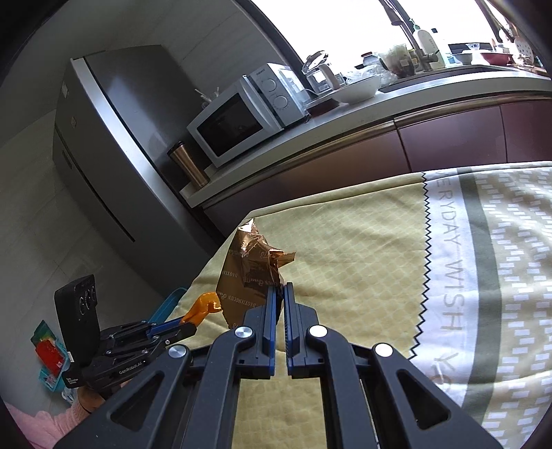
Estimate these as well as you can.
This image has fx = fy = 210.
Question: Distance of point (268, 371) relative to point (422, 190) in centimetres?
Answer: 26 centimeters.

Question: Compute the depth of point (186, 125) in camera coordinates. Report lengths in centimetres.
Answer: 83 centimeters.

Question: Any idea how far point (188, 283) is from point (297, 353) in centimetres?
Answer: 113 centimeters.

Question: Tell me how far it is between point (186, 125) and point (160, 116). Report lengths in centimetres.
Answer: 14 centimeters.

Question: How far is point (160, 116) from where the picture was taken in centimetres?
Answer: 72 centimeters.

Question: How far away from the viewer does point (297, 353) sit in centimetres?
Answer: 7 centimeters.

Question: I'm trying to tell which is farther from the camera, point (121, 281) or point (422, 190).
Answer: Point (121, 281).

